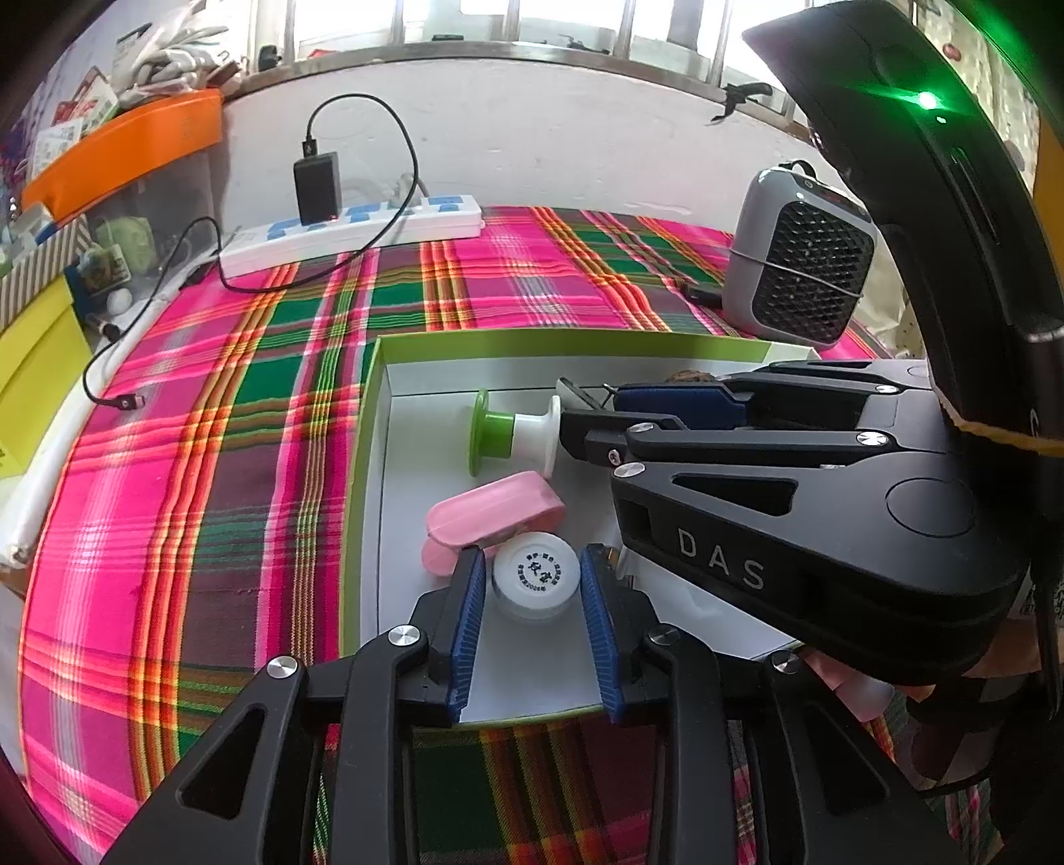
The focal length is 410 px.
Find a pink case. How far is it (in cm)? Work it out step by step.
Position in the image: (493, 516)
Edges: (422, 548), (554, 491)
Size in the image = sqrt((554 - 422)^2 + (548 - 491)^2) = 144 px
Real size: about 4.6 cm
Depth = focal length * real size / size in the image = 410 * 4.6 / 144 = 13.1 cm
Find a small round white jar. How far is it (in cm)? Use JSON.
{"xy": [532, 576], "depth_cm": 11.4}
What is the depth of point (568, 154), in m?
0.414
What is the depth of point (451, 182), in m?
0.422
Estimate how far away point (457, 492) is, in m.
0.155
